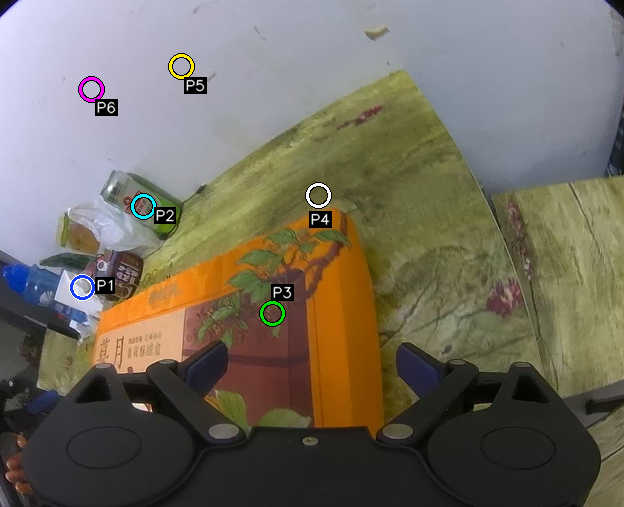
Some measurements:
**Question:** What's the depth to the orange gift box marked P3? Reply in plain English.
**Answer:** It's roughly 20cm from the lens.

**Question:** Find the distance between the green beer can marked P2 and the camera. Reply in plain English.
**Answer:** Estimated at 47cm.

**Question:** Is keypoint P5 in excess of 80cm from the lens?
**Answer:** no

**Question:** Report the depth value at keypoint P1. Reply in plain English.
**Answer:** 55cm.

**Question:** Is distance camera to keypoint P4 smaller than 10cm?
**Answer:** no

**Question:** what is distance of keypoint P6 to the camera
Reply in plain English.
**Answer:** That's 31cm.

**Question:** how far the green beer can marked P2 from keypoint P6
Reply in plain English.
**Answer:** Estimated: 24cm.

